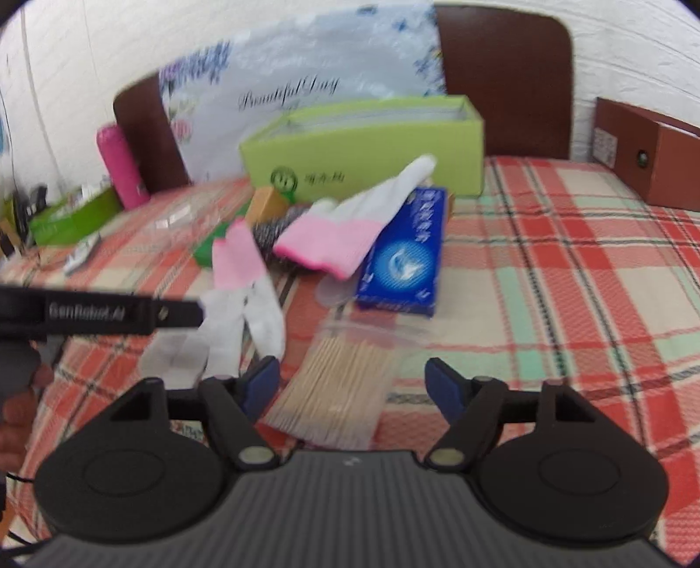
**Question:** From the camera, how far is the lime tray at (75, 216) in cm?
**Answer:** 45.2 cm.

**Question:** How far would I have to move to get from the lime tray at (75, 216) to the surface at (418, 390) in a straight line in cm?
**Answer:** 66.4 cm.

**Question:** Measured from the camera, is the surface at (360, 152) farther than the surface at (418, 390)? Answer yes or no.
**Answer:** Yes.

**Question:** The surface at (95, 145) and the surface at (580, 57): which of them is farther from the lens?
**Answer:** The surface at (95, 145).

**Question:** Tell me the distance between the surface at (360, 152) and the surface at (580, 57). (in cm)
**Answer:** 40.8 cm.

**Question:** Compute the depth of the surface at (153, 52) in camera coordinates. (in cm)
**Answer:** 41.5 cm.

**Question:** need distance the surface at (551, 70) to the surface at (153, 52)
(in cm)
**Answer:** 68.8 cm.

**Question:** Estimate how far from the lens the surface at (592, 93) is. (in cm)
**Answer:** 34.6 cm.

